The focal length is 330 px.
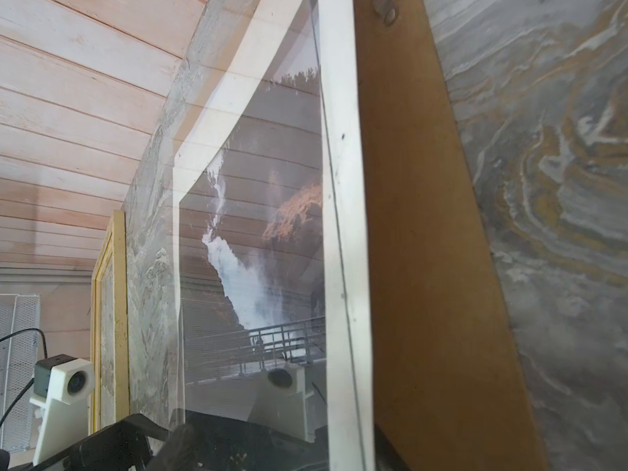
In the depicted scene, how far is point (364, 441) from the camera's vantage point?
87 millimetres

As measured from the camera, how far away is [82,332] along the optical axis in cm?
85.7

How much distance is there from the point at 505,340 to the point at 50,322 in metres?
1.066

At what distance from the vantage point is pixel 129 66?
1.275 feet

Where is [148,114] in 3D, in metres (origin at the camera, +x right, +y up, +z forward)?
(-0.237, 0.161, 0.457)

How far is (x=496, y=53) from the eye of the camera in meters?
0.126

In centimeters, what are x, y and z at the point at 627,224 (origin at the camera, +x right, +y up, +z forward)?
(8.0, 0.2, 9.7)

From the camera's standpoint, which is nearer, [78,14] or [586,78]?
[586,78]

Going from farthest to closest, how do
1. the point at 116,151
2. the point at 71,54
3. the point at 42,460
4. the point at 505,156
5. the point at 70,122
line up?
1. the point at 116,151
2. the point at 70,122
3. the point at 71,54
4. the point at 42,460
5. the point at 505,156

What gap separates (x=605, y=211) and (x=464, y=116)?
5.2 cm

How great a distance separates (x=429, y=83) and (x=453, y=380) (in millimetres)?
105

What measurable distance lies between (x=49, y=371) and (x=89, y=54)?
0.327 m

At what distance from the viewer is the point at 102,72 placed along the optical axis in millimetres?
388

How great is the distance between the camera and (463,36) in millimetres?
135

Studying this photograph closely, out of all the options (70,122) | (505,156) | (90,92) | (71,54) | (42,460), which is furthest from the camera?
(70,122)

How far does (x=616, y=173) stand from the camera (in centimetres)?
10.0

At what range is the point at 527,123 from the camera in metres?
0.117

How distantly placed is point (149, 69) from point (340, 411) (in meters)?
0.437

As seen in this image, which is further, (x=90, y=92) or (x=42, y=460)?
(x=90, y=92)

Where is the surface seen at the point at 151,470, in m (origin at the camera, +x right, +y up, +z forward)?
(-0.037, -0.050, 0.069)

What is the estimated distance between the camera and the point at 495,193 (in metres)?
0.121

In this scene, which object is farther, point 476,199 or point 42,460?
point 42,460

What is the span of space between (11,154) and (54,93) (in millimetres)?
162
